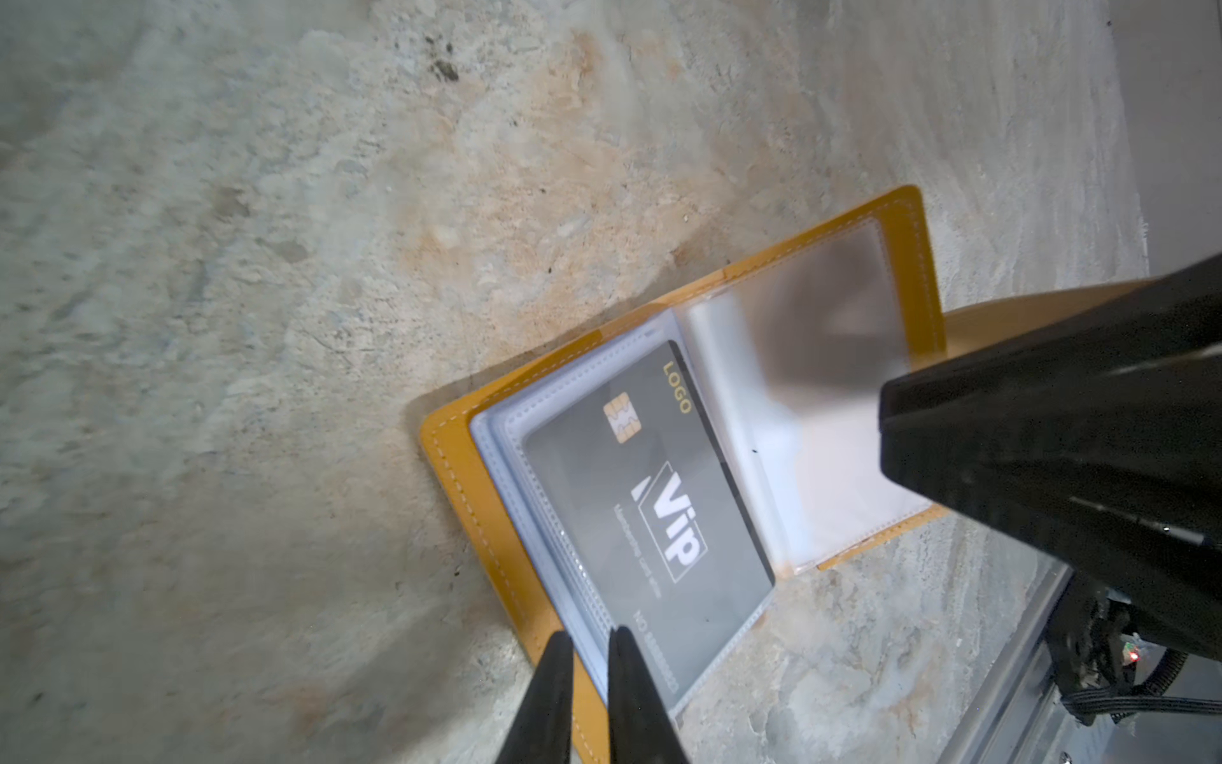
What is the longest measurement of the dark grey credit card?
85 mm
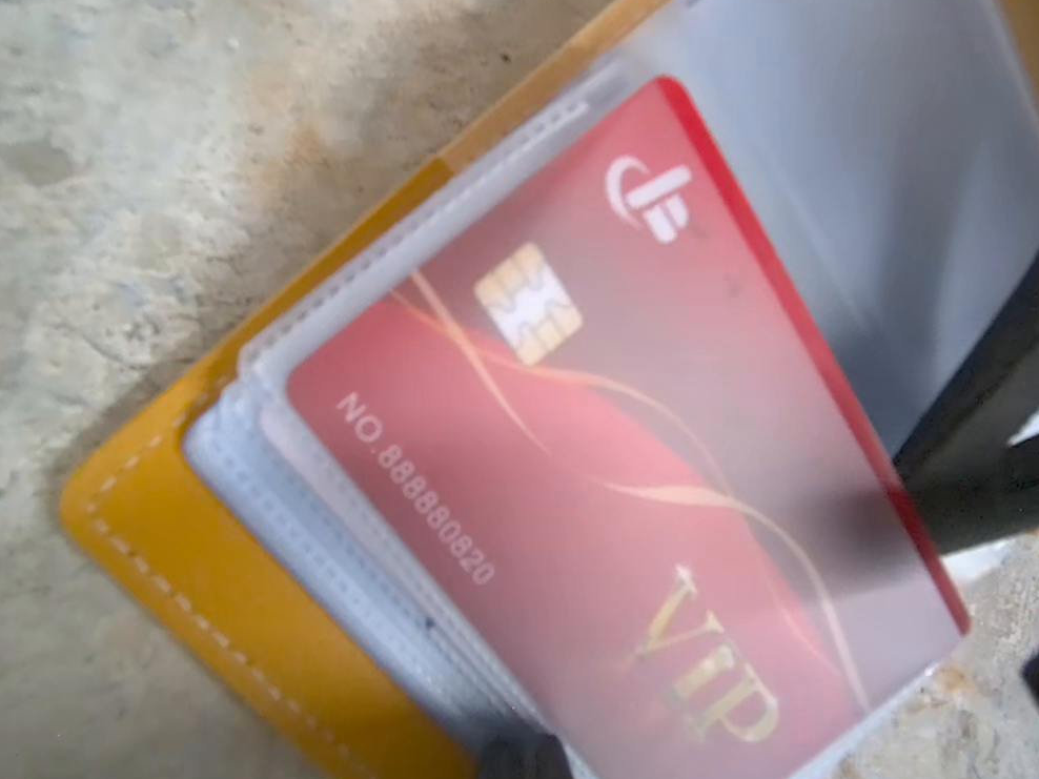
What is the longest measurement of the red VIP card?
82 mm
